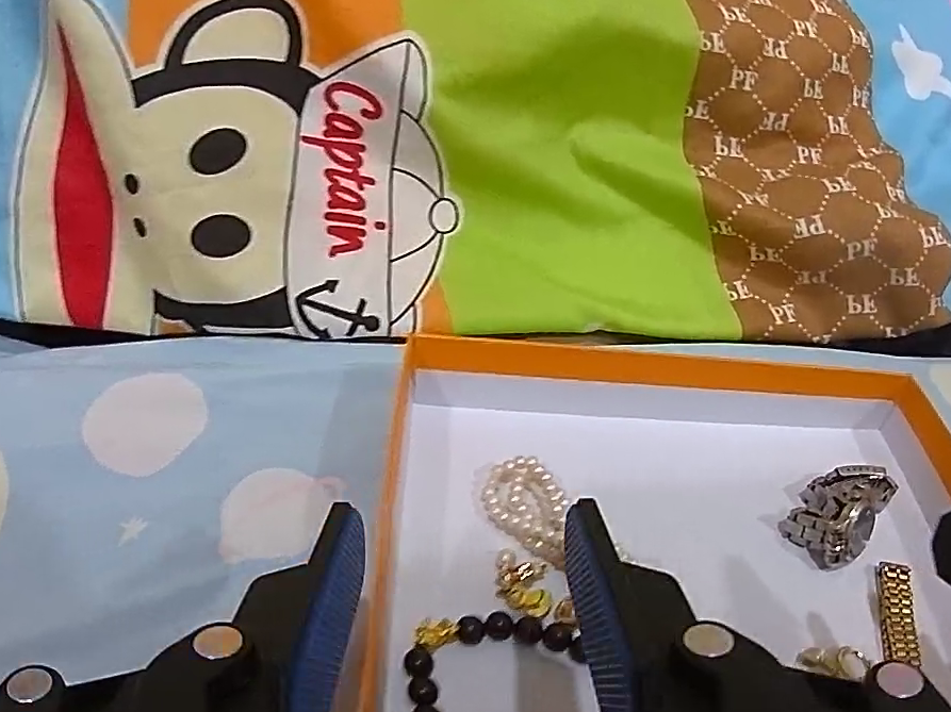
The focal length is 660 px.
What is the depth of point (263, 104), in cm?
27.0
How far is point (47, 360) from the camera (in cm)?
24.0
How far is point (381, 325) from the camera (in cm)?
28.4
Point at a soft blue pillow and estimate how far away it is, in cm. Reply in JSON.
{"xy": [34, 507], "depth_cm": 17.7}
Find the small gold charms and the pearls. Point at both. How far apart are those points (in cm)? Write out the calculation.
Small gold charms: at (524, 576), depth ≈ 17.9 cm
Pearls: at (521, 495), depth ≈ 19.7 cm
Difference across the image ≈ 2.0 cm
Depth difference = 19.7 - 17.9 = 1.8 cm
Straight-line distance = √(difference across the image² + depth difference²) = √(2.0² + 1.8²) = 2.7 cm
